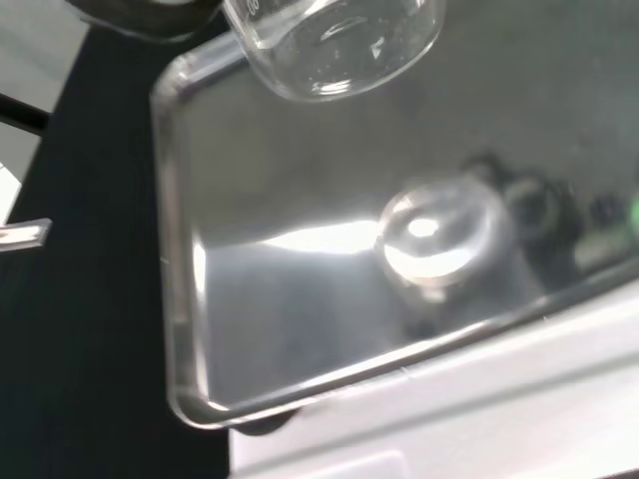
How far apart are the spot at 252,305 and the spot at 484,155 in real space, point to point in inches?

3.3 inches

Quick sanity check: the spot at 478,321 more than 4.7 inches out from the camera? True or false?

true

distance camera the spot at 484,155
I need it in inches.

7.3 inches

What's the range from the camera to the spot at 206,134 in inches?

9.5 inches

